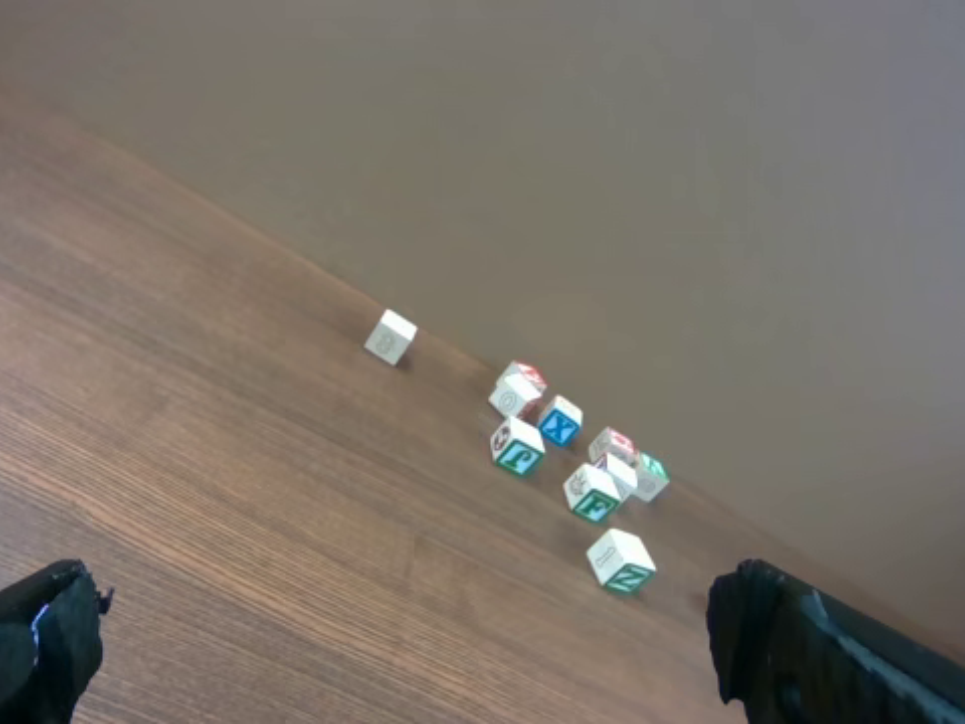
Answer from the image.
Prompt: How far does the pale wooden cube at pixel (596, 499) sit from the gripper fingertips? Use meters.
Response: Distance is 0.450 metres.

Prompt: sideways move needed to align with the green-faced cube at pixel (622, 562)? Use meters.
Response: 0.142 metres right, more or less.

Prompt: Compute the distance along the gripper's forward axis from the finger tips to the green-faced cube at pixel (622, 562). Use meters.
Response: 0.274 metres in the pointing direction.

